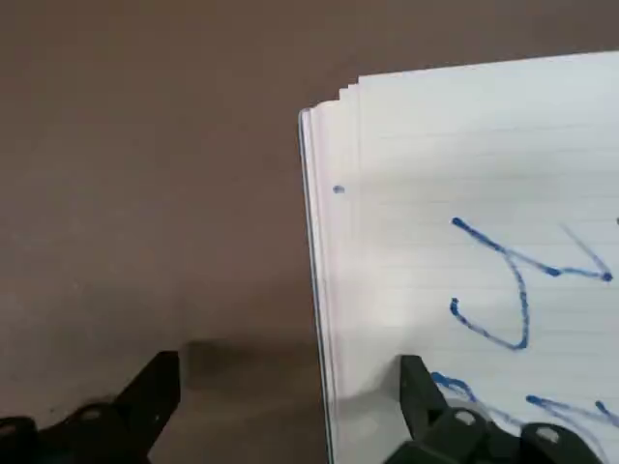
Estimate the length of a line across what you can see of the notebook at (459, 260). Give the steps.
Real size ≈ 12.3 cm
Endpoints: (459, 66), (460, 399)
Apparent size = √((460 - 459)² + (399 - 66)²) = 333 px
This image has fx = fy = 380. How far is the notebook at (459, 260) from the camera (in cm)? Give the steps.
Depth = focal length · real size / apparent size = 380 · 12.3 / 333 = 14.0 cm
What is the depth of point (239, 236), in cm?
15.1
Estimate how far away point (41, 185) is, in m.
0.157
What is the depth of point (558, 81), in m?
0.132
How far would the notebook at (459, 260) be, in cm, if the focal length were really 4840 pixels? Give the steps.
Depth = focal length · real size / apparent size = 4840 · 12.3 / 333 = 178.8 cm
